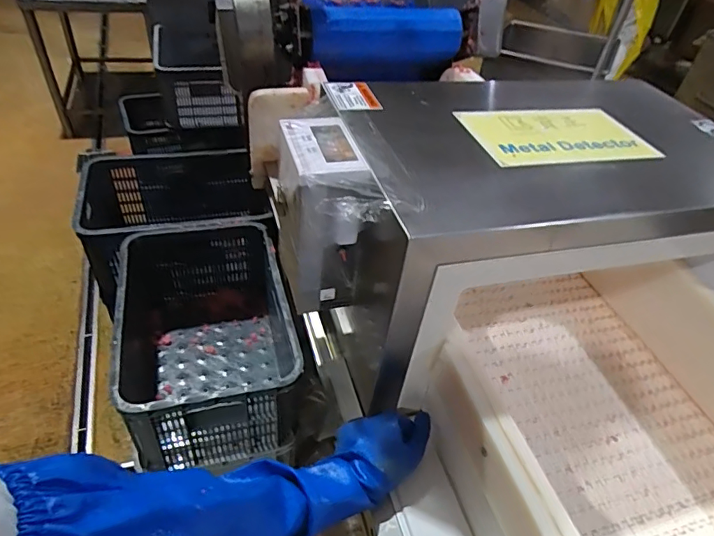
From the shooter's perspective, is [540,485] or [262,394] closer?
[540,485]

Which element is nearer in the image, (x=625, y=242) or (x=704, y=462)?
(x=625, y=242)

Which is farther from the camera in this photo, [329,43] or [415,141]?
[329,43]

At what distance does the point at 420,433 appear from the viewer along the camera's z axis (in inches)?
24.35

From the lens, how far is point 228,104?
2.162 metres

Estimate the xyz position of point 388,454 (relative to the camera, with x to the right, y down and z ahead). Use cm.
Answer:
(3.8, 22.6, 60.3)

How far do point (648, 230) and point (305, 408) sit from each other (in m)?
0.902

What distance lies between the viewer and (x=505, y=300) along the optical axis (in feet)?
2.902

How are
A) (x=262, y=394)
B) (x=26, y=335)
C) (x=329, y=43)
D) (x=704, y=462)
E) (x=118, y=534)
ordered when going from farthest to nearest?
(x=26, y=335) > (x=329, y=43) > (x=262, y=394) > (x=704, y=462) > (x=118, y=534)

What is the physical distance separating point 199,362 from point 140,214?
2.035 feet

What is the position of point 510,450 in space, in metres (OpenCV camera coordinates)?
(0.157, 0.188, 0.509)

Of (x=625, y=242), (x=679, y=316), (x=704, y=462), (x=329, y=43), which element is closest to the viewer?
(x=625, y=242)

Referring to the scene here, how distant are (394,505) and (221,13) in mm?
1523

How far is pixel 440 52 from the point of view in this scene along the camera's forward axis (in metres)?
1.393

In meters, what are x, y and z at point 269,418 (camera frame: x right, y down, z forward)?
(-0.183, 0.315, 1.036)

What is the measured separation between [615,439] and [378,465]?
35.6 centimetres

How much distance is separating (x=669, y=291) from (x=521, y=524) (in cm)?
50.8

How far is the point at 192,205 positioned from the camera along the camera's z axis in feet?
5.399

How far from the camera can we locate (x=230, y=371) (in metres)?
1.231

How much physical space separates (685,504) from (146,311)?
4.081ft

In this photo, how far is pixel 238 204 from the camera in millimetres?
1666

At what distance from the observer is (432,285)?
20.93 inches

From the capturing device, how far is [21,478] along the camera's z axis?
308 millimetres
